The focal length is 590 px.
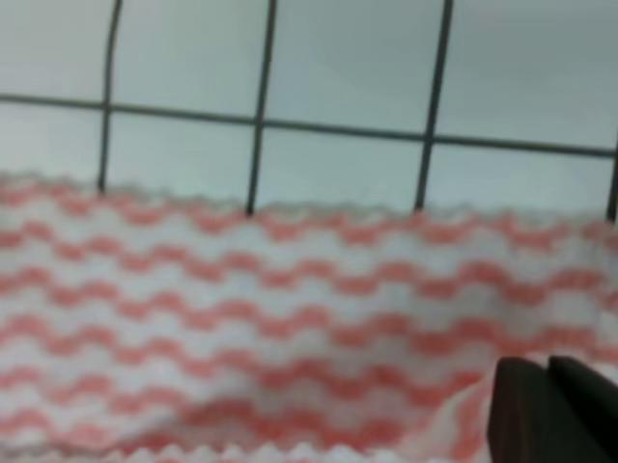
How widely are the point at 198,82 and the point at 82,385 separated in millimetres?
99

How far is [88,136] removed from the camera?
0.607ft

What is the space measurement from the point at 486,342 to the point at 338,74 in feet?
0.28

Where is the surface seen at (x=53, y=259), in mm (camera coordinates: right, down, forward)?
(-77, 4, 186)

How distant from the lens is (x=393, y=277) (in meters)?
0.17

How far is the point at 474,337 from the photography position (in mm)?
161

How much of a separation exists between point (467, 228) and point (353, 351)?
4.7cm

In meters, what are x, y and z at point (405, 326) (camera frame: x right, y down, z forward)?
(0.030, 0.022, 0.164)

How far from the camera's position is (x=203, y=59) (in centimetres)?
17.8

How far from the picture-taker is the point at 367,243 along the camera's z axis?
0.546 feet

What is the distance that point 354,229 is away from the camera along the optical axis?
167 mm

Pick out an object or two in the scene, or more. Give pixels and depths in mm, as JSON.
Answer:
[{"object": "towel", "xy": [290, 299], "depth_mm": 171}]

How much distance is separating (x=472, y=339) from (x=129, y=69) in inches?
5.08

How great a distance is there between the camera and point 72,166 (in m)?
0.19

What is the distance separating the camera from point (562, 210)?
0.16m
